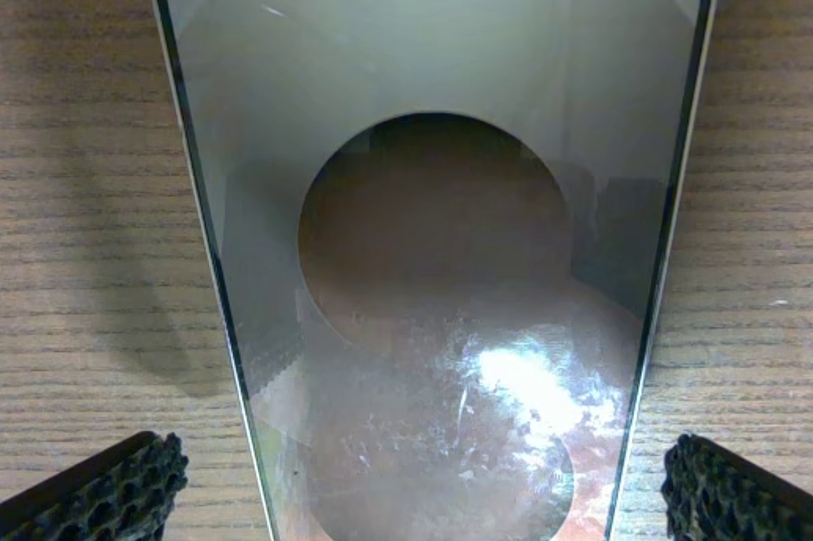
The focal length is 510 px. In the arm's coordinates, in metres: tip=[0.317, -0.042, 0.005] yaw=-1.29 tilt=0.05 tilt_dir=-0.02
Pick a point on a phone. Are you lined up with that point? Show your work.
Phone: at (436, 236)
Spot straight below the gripper: (418, 415)
Offset right in the picture ≈ 0.003 m
Offset up in the picture ≈ 0.040 m
Picture right, in the arm's axes = (cos(yaw), sin(yaw)) = (cos(-1.29), sin(-1.29)) = (0.277, -0.961)
Picture up, in the arm's axes = (-sin(yaw), cos(yaw)) = (0.961, 0.277)
Move = offset right × picture right + offset up × picture up = 0.003 × (0.277, -0.961) + 0.040 × (0.961, 0.277) = (0.039, 0.008) m
Goal = tip + move = (0.317, -0.042) + (0.039, 0.008) = (0.356, -0.034) m
Distance to move = √(0.039² + 0.008²) = 0.040 m
Lined up (within 0.02 m)? 0.040 ≥ 0.02, so no
